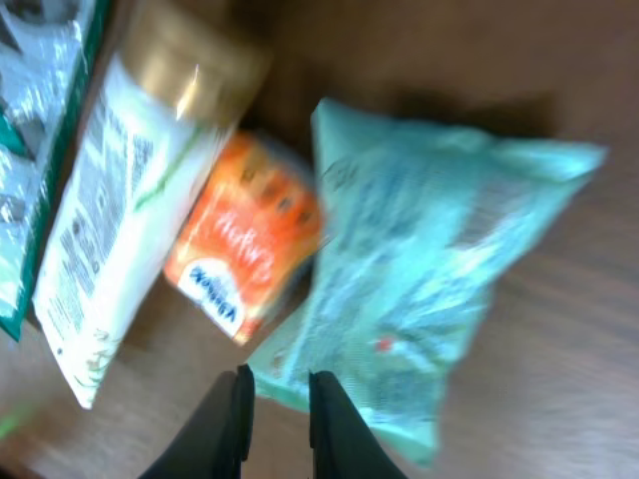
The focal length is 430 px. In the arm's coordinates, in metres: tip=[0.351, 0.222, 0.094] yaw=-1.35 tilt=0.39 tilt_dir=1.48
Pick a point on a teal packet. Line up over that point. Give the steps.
Teal packet: at (443, 194)
Going straight down, the gripper lands at: (330, 297)
Gap right in the image ≈ 0.031 m
Gap up in the image ≈ 0.036 m
Image right, in the arm's axes = (cos(yaw), sin(yaw)) = (cos(-1.35), sin(-1.35)) = (0.219, -0.976)
Image up, in the arm's axes = (-sin(yaw), cos(yaw)) = (0.976, 0.219)
Move = gap right × image right + gap up × image up = 0.031 × (0.219, -0.976) + 0.036 × (0.976, 0.219) = (0.042, -0.022) m
Target = tip + move = (0.351, 0.222) + (0.042, -0.022) = (0.393, 0.200) m
Length of the move = √(0.042² + (-0.022)²) = 0.047 m
Lined up already (within 0.02 m)? 0.047 ≥ 0.02, so no
